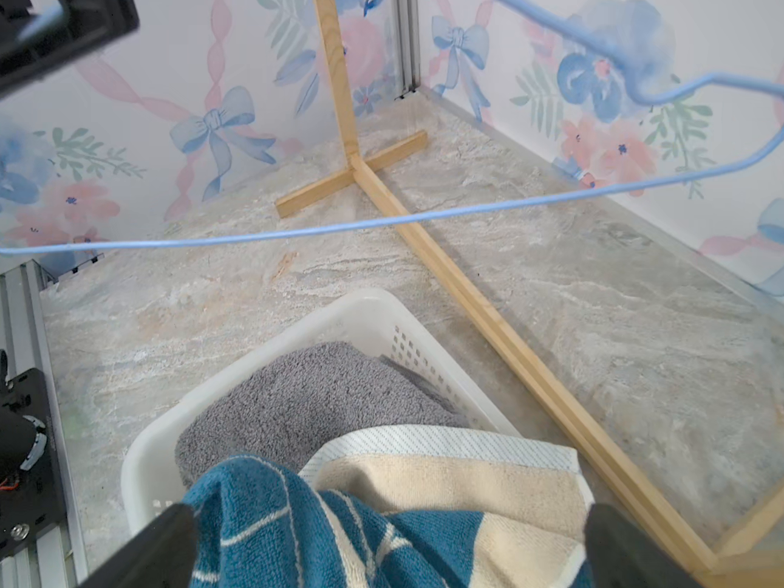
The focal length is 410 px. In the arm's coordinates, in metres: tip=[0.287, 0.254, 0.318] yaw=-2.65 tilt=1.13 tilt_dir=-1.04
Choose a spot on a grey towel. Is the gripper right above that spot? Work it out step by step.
Grey towel: pixel (326, 392)
Where the gripper would land: (421, 585)
Gap right in the picture ≈ -0.064 m
Gap up in the picture ≈ 0.106 m
Picture right, in the arm's axes = (cos(yaw), sin(yaw)) = (cos(-2.65), sin(-2.65)) = (-0.882, -0.472)
Picture up, in the arm's axes = (-sin(yaw), cos(yaw)) = (0.472, -0.882)
Move = gap right × picture right + gap up × picture up = -0.064 × (-0.882, -0.472) + 0.106 × (0.472, -0.882) = (0.106, -0.063) m
Target = tip + move = (0.287, 0.254) + (0.106, -0.063) = (0.393, 0.191) m
Length of the move = √(0.106² + (-0.063)²) = 0.123 m
Lined up (within 0.02 m)? 0.123 ≥ 0.02, so no
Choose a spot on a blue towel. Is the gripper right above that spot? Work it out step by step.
Blue towel: pixel (318, 576)
Where the gripper would land: (421, 585)
Gap right in the picture ≈ -0.048 m
Gap up in the picture ≈ 0.001 m
Picture right, in the arm's axes = (cos(yaw), sin(yaw)) = (cos(-2.65), sin(-2.65)) = (-0.882, -0.472)
Picture up, in the arm's axes = (-sin(yaw), cos(yaw)) = (0.472, -0.882)
Move = gap right × picture right + gap up × picture up = -0.048 × (-0.882, -0.472) + 0.001 × (0.472, -0.882) = (0.043, 0.022) m
Target = tip + move = (0.287, 0.254) + (0.043, 0.022) = (0.330, 0.276) m
Length of the move = √(0.043² + 0.022²) = 0.048 m
Lined up (within 0.02 m)? 0.048 ≥ 0.02, so no
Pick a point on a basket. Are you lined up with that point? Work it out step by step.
Basket: pixel (367, 318)
Where the gripper would land: (421, 585)
Gap right in the picture ≈ -0.050 m
Gap up in the picture ≈ 0.206 m
Picture right, in the arm's axes = (cos(yaw), sin(yaw)) = (cos(-2.65), sin(-2.65)) = (-0.882, -0.472)
Picture up, in the arm's axes = (-sin(yaw), cos(yaw)) = (0.472, -0.882)
Move = gap right × picture right + gap up × picture up = -0.050 × (-0.882, -0.472) + 0.206 × (0.472, -0.882) = (0.141, -0.158) m
Target = tip + move = (0.287, 0.254) + (0.141, -0.158) = (0.428, 0.096) m
Length of the move = √(0.141² + (-0.158)²) = 0.212 m
Lined up (within 0.02 m)? 0.212 ≥ 0.02, so no
